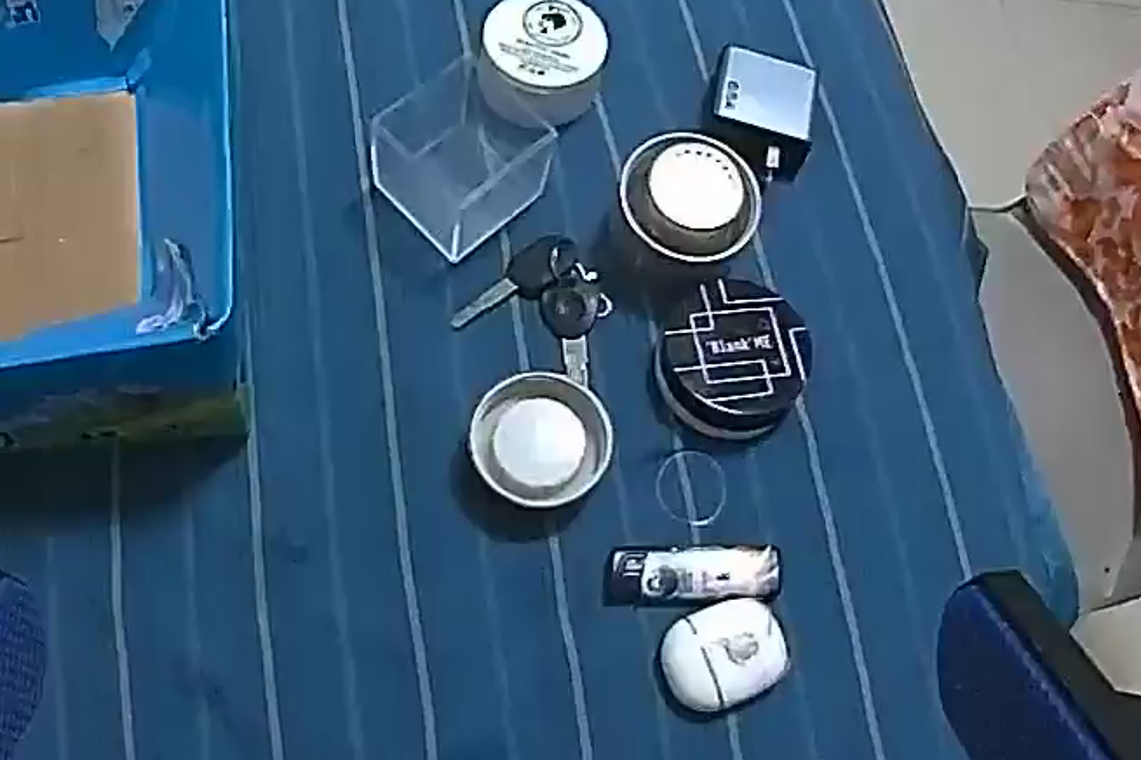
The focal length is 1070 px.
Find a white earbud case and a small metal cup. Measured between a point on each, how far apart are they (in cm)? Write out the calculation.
White earbud case: at (727, 658), depth ≈ 42.4 cm
Small metal cup: at (539, 440), depth ≈ 46.6 cm
Gap across the image ≈ 11.9 cm
Depth gap = 46.6 − 42.4 = 4.2 cm
Total distance = √(gap across the image² + depth gap²) = √(11.9² + 4.2²) = 12.6 cm
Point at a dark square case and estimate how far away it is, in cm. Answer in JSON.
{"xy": [762, 108], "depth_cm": 54.9}
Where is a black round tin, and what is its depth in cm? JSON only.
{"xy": [735, 379], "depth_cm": 47.9}
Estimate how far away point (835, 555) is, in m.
0.467
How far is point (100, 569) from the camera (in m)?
0.442
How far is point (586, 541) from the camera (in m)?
0.464
